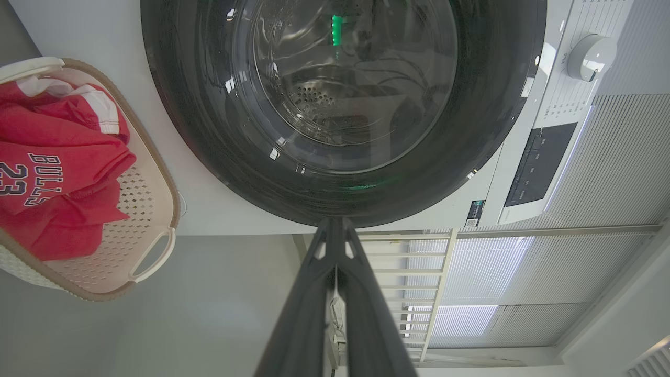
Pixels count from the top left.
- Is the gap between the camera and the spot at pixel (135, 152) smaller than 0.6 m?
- yes
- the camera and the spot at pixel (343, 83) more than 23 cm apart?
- yes
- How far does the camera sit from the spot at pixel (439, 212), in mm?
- 480 mm
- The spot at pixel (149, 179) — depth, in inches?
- 17.7 in
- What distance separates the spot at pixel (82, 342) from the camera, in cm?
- 41.0 cm
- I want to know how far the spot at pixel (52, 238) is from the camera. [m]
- 0.329 m
